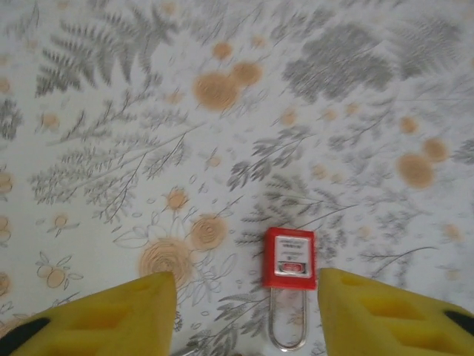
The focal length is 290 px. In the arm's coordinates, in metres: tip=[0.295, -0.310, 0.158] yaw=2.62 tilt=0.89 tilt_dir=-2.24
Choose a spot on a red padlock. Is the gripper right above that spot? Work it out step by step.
Red padlock: pixel (289, 258)
Where the gripper would land: (211, 297)
Gap right in the image ≈ 0.057 m
Gap up in the image ≈ 0.027 m
Image right, in the arm's axes = (cos(yaw), sin(yaw)) = (cos(2.62), sin(2.62)) = (-0.867, 0.498)
Image up, in the arm's axes = (-sin(yaw), cos(yaw)) = (-0.498, -0.867)
Move = gap right × image right + gap up × image up = 0.057 × (-0.867, 0.498) + 0.027 × (-0.498, -0.867) = (-0.063, 0.005) m
Target = tip + move = (0.295, -0.310) + (-0.063, 0.005) = (0.232, -0.305) m
Length of the move = √((-0.063)² + 0.005²) = 0.063 m
Lined up (within 0.02 m)? 0.063 ≥ 0.02, so no
